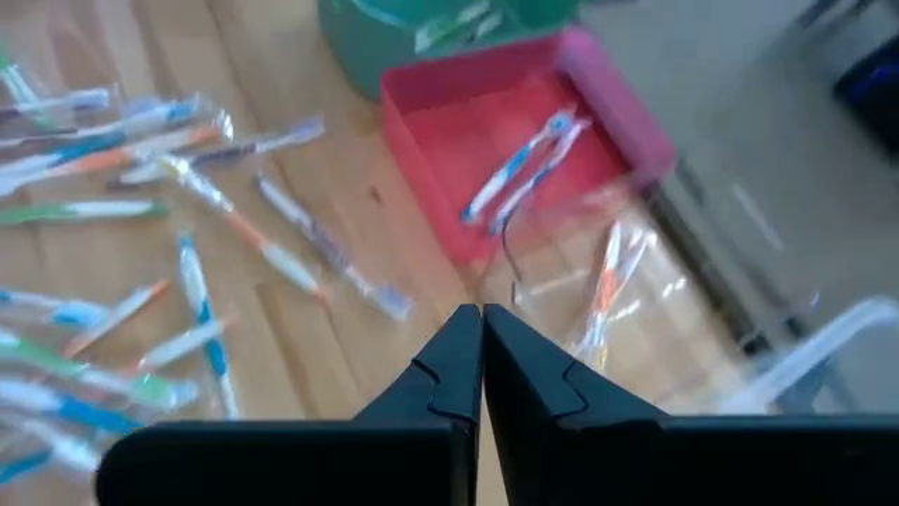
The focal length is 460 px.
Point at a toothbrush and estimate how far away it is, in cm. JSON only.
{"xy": [382, 295], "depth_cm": 38.9}
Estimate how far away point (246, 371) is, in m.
0.346
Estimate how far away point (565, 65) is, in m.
0.531
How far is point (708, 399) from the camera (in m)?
0.432
